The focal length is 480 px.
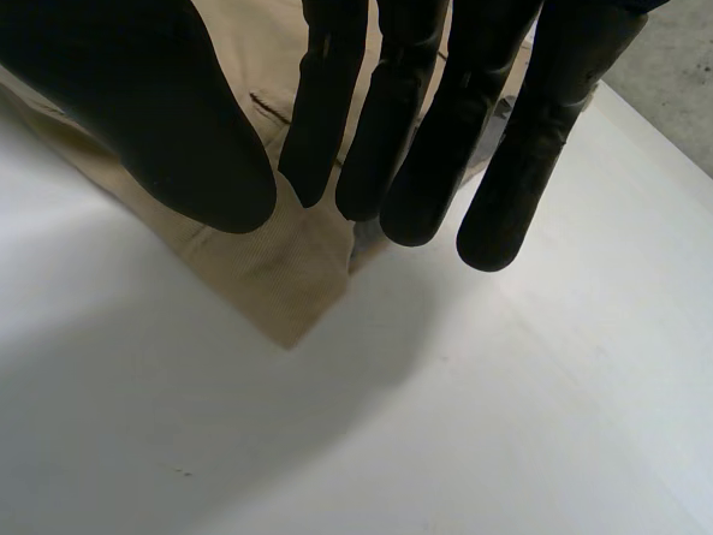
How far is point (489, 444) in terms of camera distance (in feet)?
0.918

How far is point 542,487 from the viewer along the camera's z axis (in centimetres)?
28.1

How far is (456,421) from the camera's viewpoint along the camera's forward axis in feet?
0.907

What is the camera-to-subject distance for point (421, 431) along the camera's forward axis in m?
0.265

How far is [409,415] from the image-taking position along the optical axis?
26.6cm

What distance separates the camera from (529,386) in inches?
12.43

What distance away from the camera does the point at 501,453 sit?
0.280 metres

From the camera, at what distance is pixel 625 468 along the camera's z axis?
31.9cm

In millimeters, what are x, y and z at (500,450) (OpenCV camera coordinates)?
(84, 107, 281)

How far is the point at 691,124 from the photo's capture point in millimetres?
585

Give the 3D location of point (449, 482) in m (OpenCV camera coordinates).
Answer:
(0.049, 0.115, 0.257)
